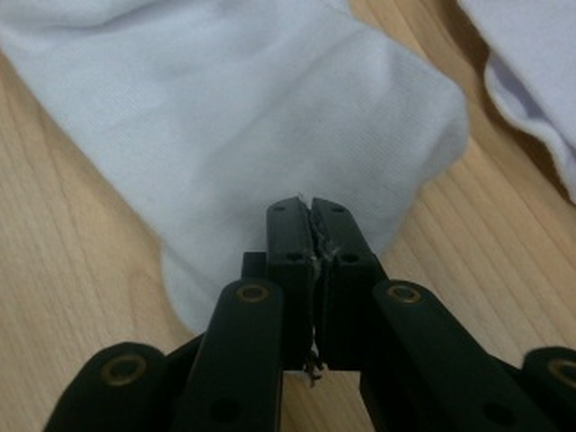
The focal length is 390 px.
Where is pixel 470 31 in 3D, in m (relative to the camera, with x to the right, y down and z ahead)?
(0.065, -0.066, 0.142)

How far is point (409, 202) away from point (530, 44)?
61 mm

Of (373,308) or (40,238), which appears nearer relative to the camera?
(373,308)

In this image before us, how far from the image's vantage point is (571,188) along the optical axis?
5.07 inches

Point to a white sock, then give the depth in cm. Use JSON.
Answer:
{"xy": [245, 116], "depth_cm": 11.9}

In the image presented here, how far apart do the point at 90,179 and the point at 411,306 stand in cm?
9.2

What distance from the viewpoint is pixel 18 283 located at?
0.101 m

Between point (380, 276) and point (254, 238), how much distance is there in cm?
3.2

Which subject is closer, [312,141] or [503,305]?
[312,141]

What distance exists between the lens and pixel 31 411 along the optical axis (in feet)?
0.317

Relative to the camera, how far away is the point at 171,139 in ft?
0.308

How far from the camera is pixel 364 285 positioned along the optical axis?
0.077m

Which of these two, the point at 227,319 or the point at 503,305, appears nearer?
the point at 227,319

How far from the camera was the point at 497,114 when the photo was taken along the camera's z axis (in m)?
0.138

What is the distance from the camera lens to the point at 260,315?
0.066 metres

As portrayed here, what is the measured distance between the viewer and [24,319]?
10.0 cm

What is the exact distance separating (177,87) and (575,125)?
0.118 meters

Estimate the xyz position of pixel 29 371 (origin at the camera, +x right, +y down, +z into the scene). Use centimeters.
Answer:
(-6.8, 4.1, 9.8)
